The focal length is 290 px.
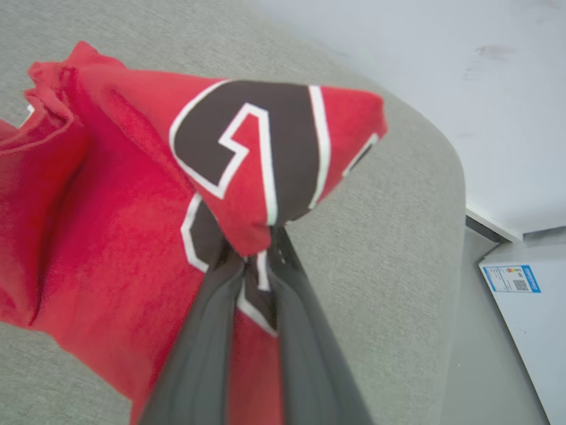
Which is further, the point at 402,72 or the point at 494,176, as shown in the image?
the point at 494,176

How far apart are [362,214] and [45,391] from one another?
0.846 feet

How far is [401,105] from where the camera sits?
337 mm

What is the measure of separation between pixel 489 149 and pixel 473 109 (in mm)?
107

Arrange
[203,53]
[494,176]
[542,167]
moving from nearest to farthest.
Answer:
1. [203,53]
2. [542,167]
3. [494,176]

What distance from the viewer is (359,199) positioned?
0.268 m

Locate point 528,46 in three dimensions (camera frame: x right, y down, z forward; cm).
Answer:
(33.8, -22.9, 41.3)

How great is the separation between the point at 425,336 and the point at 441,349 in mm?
20

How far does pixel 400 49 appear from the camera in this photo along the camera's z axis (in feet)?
1.533

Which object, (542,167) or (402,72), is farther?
(542,167)

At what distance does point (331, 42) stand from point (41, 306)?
1.719 feet

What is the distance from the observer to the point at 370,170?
283mm

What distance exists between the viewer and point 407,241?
11.11 inches

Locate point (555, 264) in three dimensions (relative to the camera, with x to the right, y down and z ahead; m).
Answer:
(0.642, 0.122, 0.725)

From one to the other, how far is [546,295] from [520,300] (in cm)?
6.4

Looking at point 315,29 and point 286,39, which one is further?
point 315,29

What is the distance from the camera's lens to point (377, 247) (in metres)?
0.264

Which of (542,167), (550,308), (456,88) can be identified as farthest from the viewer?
(550,308)

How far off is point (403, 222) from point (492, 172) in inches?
18.90

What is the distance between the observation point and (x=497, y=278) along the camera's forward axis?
0.851 meters

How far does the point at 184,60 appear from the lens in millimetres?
229

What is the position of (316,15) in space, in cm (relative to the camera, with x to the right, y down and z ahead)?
(5.3, -31.1, 45.5)

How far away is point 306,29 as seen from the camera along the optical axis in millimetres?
475
